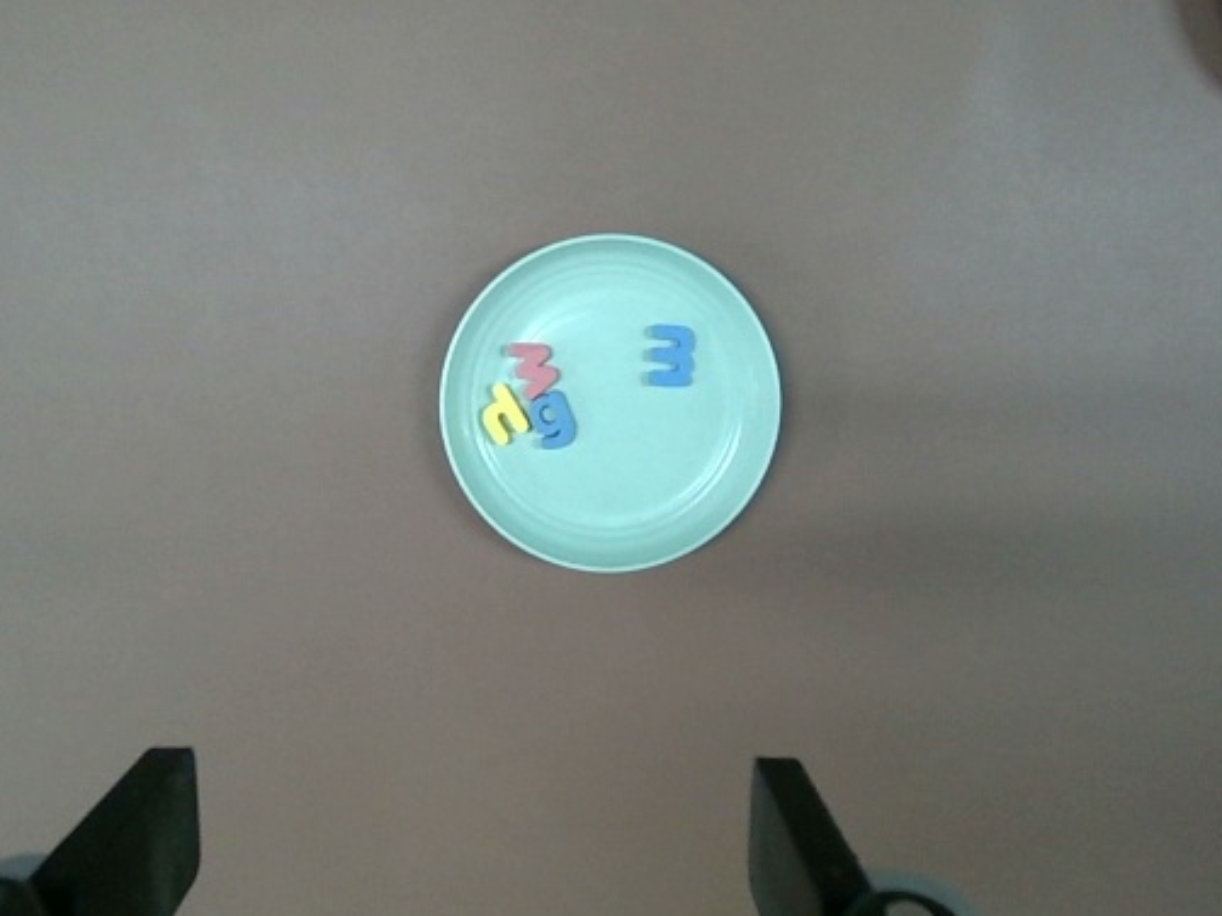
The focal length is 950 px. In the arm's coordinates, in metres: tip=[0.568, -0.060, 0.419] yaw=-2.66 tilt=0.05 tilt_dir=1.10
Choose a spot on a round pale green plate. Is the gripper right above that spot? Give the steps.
Round pale green plate: at (664, 462)
Going straight down, the gripper lands at: (545, 469)
Offset right in the picture ≈ 0.073 m
Offset up in the picture ≈ 0.004 m
Picture right, in the arm's axes = (cos(yaw), sin(yaw)) = (cos(-2.66), sin(-2.66)) = (-0.886, -0.463)
Picture up, in the arm's axes = (-sin(yaw), cos(yaw)) = (0.463, -0.886)
Move = offset right · picture right + offset up · picture up = 0.073 · (-0.886, -0.463) + 0.004 · (0.463, -0.886) = (-0.063, -0.037) m
Goal = tip + move = (0.568, -0.060) + (-0.063, -0.037) = (0.505, -0.097) m
Length of the move = √((-0.063)² + (-0.037)²) = 0.073 m
Lined up (within 0.02 m)? 0.073 ≥ 0.02, so no
